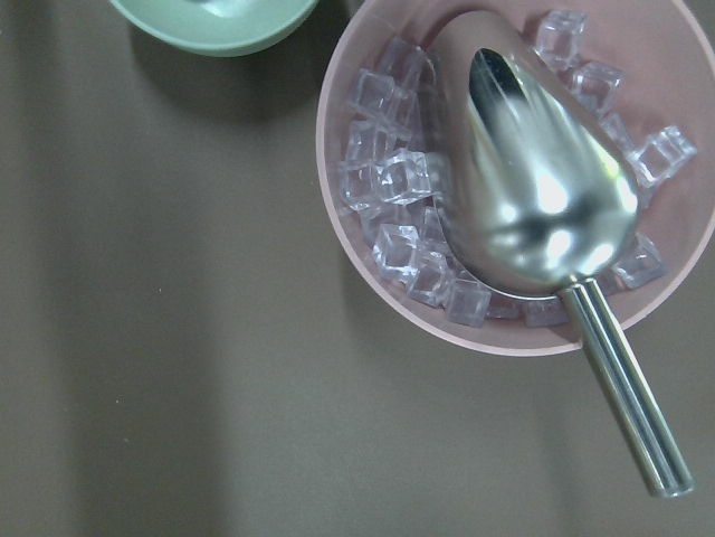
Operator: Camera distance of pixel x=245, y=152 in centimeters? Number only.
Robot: 32.8
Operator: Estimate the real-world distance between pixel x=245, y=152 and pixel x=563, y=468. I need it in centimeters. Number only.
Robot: 29.7
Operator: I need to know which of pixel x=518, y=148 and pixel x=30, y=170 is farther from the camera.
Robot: pixel x=30, y=170
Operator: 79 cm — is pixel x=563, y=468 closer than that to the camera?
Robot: Yes.
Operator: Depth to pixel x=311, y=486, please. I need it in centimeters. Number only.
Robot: 33.8
